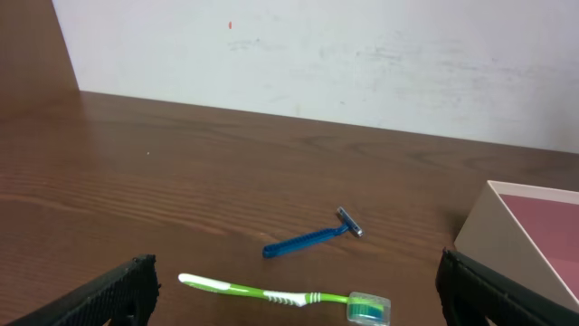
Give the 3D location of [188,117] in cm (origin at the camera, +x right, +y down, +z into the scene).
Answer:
(-20.2, -9.2, 58.1)

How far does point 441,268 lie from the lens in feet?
0.287

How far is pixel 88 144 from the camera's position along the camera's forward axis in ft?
1.527

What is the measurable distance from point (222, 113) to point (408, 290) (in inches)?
18.50

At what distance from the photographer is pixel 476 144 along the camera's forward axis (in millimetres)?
579

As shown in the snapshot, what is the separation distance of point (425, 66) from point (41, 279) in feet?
2.015

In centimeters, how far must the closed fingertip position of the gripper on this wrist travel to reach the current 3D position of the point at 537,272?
23.0

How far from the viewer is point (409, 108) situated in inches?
22.79

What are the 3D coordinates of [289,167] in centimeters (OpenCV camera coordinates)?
(-0.1, 0.6, 45.5)

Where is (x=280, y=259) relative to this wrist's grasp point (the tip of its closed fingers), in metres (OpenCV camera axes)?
(-0.010, 0.065, 0.208)

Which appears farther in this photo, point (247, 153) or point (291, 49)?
point (291, 49)

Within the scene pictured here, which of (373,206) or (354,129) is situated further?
(354,129)

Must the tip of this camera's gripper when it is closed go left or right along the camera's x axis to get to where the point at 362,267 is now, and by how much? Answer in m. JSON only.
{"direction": "right", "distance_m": 0.075}

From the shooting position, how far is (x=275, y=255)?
30.4cm

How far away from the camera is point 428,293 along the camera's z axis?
28.2cm

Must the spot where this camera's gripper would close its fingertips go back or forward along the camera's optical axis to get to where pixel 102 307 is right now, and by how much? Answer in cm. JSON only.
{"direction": "back", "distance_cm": 2.3}

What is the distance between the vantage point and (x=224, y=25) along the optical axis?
0.547 meters

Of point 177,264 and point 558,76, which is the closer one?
point 177,264

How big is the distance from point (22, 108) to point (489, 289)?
2.434 ft

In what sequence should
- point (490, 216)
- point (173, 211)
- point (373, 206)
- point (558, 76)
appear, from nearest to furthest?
point (490, 216)
point (173, 211)
point (373, 206)
point (558, 76)

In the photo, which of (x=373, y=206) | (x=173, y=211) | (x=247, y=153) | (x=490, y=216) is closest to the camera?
(x=490, y=216)

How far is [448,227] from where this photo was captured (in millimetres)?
365

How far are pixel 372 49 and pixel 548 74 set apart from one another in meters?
0.314

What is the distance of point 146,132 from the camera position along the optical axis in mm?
513

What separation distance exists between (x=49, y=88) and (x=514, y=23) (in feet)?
2.867

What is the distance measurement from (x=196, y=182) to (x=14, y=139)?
0.321 metres

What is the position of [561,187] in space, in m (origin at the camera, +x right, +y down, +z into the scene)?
(0.434, 0.039, 0.466)
